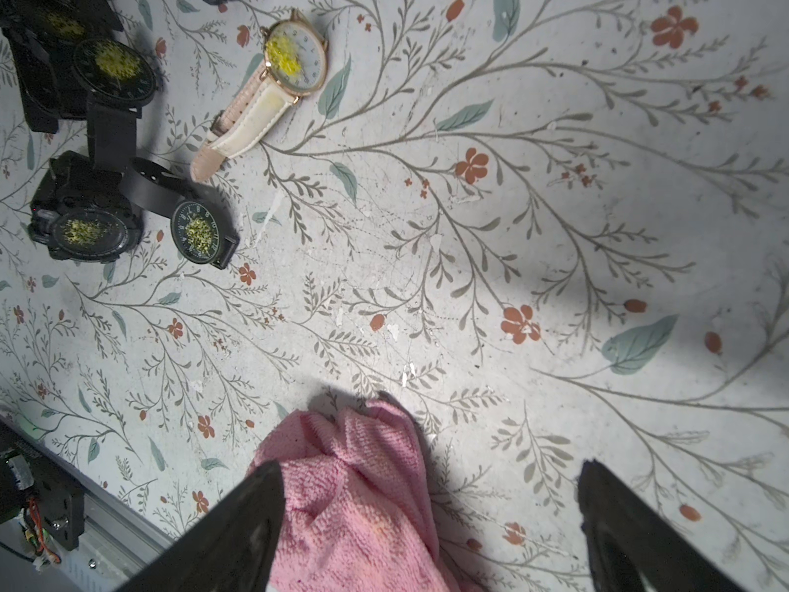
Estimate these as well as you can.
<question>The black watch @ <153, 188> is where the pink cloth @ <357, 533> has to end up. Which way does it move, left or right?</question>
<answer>Left.</answer>
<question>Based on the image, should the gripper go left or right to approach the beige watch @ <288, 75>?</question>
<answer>Left.</answer>
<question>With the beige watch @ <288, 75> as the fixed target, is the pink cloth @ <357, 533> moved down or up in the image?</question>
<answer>Up.</answer>
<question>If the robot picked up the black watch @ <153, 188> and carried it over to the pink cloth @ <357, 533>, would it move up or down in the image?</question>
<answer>Down.</answer>
